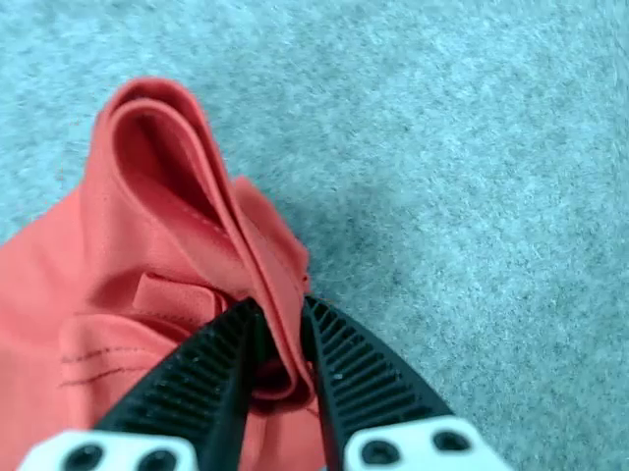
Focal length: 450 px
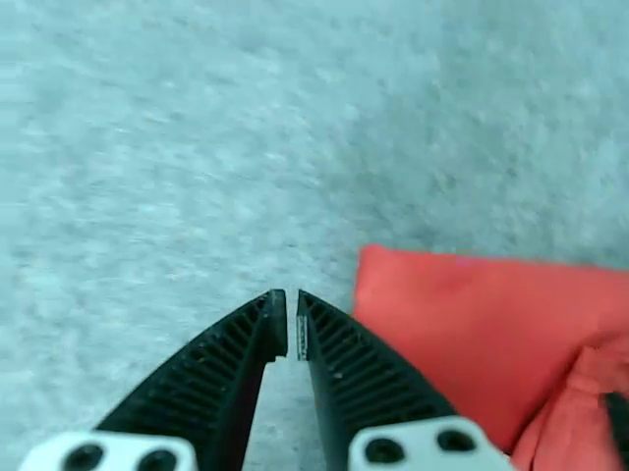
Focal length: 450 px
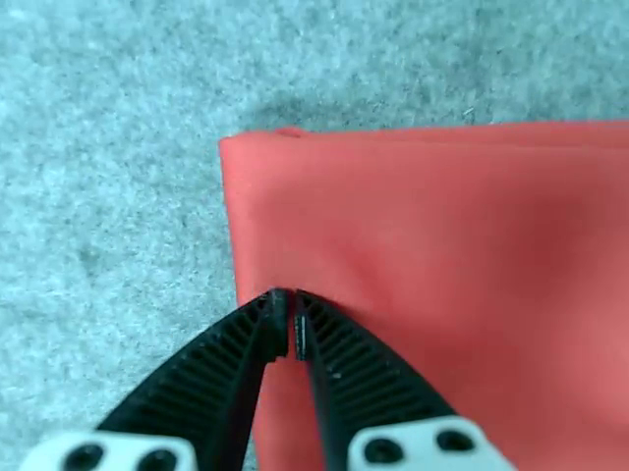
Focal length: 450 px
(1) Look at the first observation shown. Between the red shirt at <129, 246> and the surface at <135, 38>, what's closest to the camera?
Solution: Pretty sure it's the red shirt at <129, 246>.
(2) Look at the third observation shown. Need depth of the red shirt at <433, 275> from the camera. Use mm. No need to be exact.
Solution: Roughly 130 mm.
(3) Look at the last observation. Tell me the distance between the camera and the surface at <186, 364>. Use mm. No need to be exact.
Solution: Estimated at 97 mm.
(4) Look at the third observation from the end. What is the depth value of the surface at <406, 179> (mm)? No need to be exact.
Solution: I'd say 210 mm.
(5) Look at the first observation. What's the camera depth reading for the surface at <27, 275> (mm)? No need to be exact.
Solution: I'd estimate 174 mm.
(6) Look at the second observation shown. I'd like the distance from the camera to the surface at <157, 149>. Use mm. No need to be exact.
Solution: Roughly 169 mm.
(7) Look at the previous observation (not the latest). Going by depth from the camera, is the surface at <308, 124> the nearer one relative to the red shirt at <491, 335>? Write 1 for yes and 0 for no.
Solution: 0
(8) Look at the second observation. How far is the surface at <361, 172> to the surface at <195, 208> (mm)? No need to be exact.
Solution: Approximately 67 mm.
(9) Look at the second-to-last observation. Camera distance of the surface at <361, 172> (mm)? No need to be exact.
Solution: I'd estimate 177 mm.
